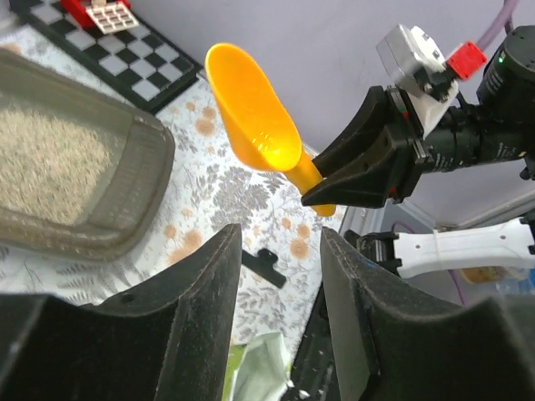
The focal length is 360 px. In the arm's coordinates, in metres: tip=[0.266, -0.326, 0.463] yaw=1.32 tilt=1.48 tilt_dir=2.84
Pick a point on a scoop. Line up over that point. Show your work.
Scoop: at (261, 129)
Spot straight below the gripper: (136, 364)
Gap right in the picture ≈ 0.017 m
Gap up in the picture ≈ 0.126 m
Picture right, in the arm's axes = (cos(yaw), sin(yaw)) = (cos(1.32), sin(1.32)) = (0.248, 0.969)
Picture up, in the arm's axes = (-sin(yaw), cos(yaw)) = (-0.969, 0.248)
Move = gap right * picture right + gap up * picture up = 0.017 * (0.248, 0.969) + 0.126 * (-0.969, 0.248) = (-0.118, 0.048) m
Target = tip + move = (0.266, -0.326) + (-0.118, 0.048) = (0.148, -0.278) m
Distance to move = sqrt((-0.118)^2 + 0.048^2) = 0.127 m
Lined up to begin with (within 0.02 m)? 0.127 >= 0.02, so no
